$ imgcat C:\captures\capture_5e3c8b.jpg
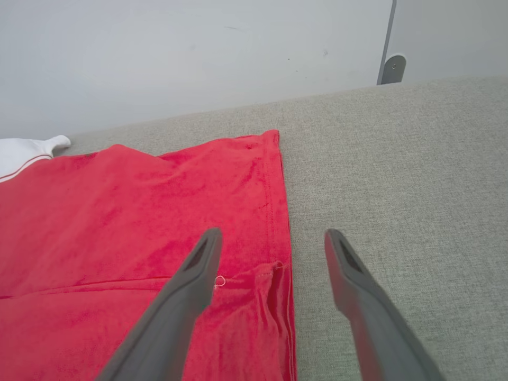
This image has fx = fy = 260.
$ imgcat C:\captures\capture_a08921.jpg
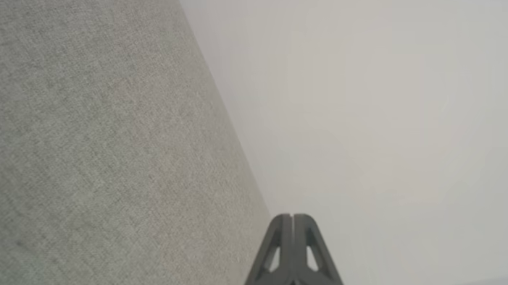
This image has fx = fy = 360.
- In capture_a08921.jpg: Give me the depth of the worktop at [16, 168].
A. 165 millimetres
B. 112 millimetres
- A
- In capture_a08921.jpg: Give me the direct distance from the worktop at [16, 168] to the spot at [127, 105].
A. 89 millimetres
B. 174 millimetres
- A
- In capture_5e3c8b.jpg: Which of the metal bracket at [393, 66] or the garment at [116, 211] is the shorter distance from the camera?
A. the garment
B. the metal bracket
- A
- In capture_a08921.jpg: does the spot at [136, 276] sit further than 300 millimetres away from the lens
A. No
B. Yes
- A
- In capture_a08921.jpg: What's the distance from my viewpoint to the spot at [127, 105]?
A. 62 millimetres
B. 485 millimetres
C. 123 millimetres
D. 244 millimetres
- D
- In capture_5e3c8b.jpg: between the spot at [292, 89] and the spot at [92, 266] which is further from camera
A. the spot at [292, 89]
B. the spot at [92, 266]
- A
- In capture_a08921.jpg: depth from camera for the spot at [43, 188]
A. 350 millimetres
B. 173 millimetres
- B
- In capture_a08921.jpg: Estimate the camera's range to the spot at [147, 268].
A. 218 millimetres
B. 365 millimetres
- A
